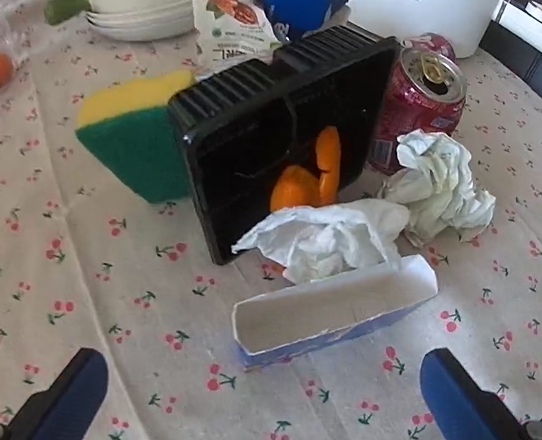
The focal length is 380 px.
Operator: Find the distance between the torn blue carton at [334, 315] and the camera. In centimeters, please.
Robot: 14.6 cm
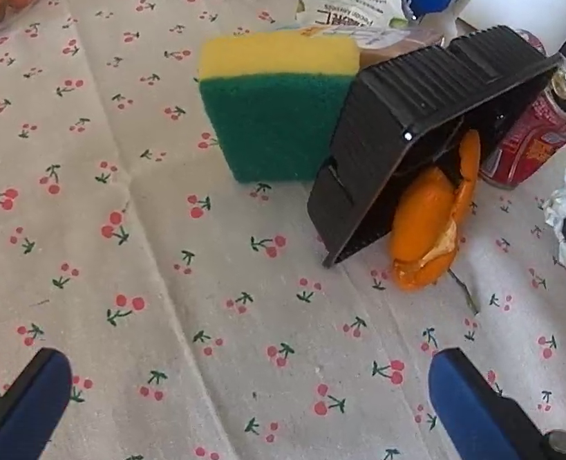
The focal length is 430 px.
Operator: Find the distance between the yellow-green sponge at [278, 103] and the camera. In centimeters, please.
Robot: 15.6 cm
